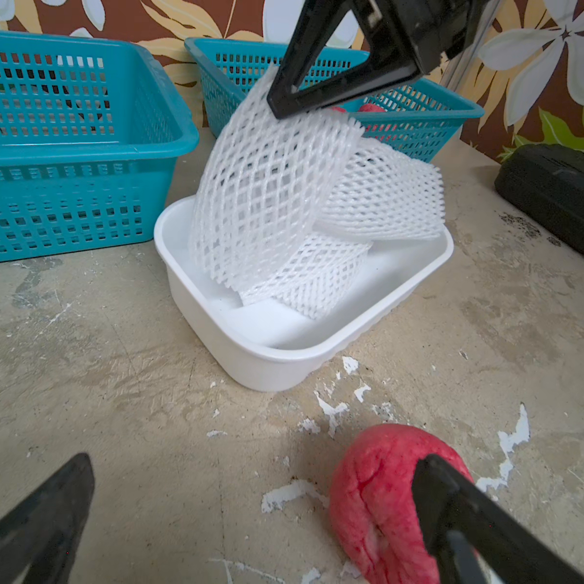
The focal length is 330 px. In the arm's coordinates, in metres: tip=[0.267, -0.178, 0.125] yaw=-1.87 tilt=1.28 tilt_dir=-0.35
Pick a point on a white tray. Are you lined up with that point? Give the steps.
White tray: at (256, 355)
Spot straight below the gripper: (222, 555)
Error right in the picture ≈ 0.009 m
Error up in the picture ≈ 0.074 m
Picture right, in the arm's axes = (cos(yaw), sin(yaw)) = (cos(-1.87), sin(-1.87)) = (-0.295, -0.956)
Picture up, in the arm's axes = (-sin(yaw), cos(yaw)) = (0.956, -0.295)
Move = error right × picture right + error up × picture up = 0.009 × (-0.295, -0.956) + 0.074 × (0.956, -0.295) = (0.068, -0.030) m
Target = tip + move = (0.267, -0.178) + (0.068, -0.030) = (0.335, -0.208) m
Distance to move = √(0.068² + (-0.030)²) = 0.074 m
Lined up (within 0.02 m)? 0.074 ≥ 0.02, so no
